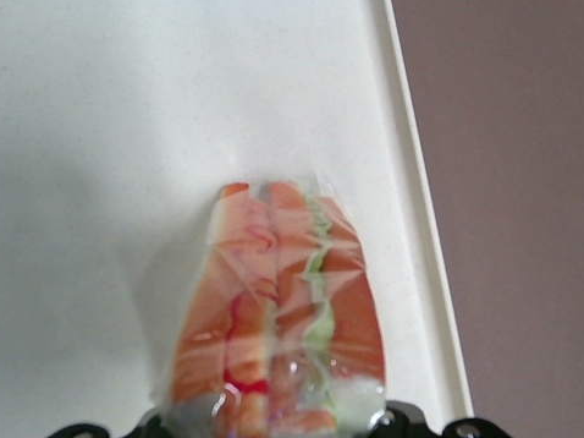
Question: Tell me the distance from the camera to the sandwich near (x=276, y=311).
A: 0.065 m B: 0.110 m
Answer: B

Question: Camera distance of the tray near (x=110, y=66)?
A: 0.440 m B: 0.184 m C: 0.284 m D: 0.681 m
Answer: B

Question: how much further back is the spot at pixel (x=577, y=354) compared to the spot at pixel (x=367, y=411)
A: 0.194 m B: 0.273 m C: 0.137 m D: 0.386 m
Answer: C

Question: Range to the spot at pixel (x=352, y=86)?
A: 0.048 m B: 0.101 m C: 0.210 m
Answer: C

Question: depth from camera for the spot at pixel (x=513, y=352)
A: 0.227 m B: 0.488 m
Answer: A

Question: How far does the spot at pixel (x=367, y=411) sit from the tray near (x=110, y=66)?
A: 0.155 m B: 0.071 m
Answer: A

Question: Distance from camera to the spot at pixel (x=386, y=4): does it exceed 0.11 m?
A: Yes B: No
Answer: A

